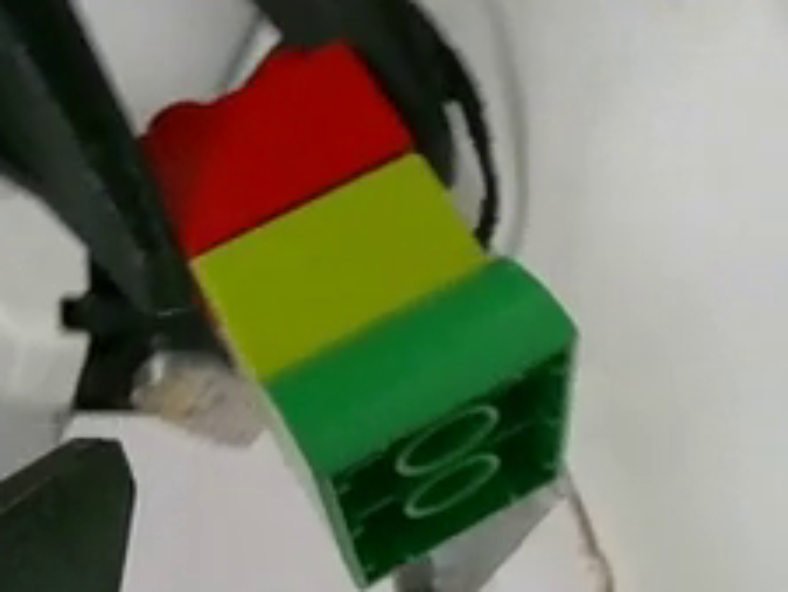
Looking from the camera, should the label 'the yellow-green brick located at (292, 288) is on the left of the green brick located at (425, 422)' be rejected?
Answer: no
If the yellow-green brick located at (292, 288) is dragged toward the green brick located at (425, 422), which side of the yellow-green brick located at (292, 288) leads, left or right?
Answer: right
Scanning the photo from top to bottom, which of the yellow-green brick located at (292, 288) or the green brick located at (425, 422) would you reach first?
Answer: the yellow-green brick
